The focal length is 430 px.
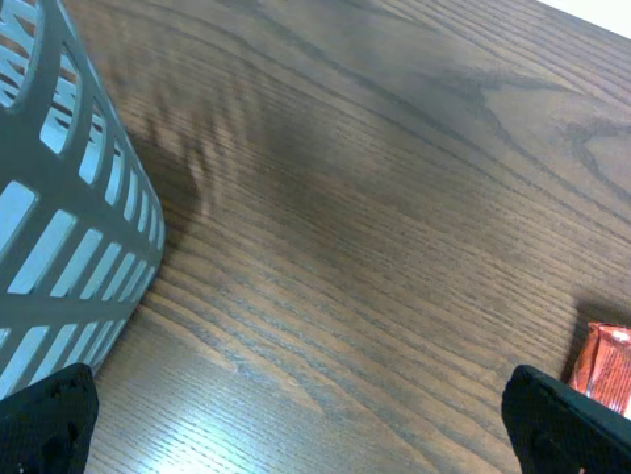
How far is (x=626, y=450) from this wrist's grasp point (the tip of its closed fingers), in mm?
59

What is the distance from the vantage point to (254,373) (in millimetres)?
263

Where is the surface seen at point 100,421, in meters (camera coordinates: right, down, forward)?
(-0.129, 0.111, 0.248)

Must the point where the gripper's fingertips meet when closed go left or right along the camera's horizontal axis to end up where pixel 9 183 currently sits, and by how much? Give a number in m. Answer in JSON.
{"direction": "left", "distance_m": 0.070}

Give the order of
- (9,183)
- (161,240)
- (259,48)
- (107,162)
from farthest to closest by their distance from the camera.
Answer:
(259,48) → (161,240) → (107,162) → (9,183)

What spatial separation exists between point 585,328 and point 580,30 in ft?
0.75

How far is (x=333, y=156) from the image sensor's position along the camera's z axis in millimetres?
297

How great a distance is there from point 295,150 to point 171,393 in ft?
0.58

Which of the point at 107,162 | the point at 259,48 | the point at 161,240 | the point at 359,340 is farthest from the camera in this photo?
the point at 259,48

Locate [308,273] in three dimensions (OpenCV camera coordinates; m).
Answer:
(-0.005, 0.024, 0.279)

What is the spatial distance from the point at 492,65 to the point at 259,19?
178mm

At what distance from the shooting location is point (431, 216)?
295 millimetres

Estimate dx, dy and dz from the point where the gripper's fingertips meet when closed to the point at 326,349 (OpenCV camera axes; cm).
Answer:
(1.2, 3.7, 17.5)

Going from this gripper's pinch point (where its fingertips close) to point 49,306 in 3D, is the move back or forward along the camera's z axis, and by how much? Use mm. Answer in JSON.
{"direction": "forward", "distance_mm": 48}

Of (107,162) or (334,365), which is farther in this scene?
(334,365)

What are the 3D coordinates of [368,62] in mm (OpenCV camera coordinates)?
(39, -128, 316)

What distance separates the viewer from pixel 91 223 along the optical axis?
148mm

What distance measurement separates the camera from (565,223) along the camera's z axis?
0.995 ft

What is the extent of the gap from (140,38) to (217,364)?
23.4 centimetres

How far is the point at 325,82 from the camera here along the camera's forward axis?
1.013ft

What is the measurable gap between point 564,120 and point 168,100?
0.29 metres

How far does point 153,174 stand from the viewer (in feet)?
0.92

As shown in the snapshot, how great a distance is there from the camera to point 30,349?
14.2 centimetres

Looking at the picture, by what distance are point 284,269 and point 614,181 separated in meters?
0.25

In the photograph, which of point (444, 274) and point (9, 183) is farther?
point (444, 274)

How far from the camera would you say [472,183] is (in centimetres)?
30.3
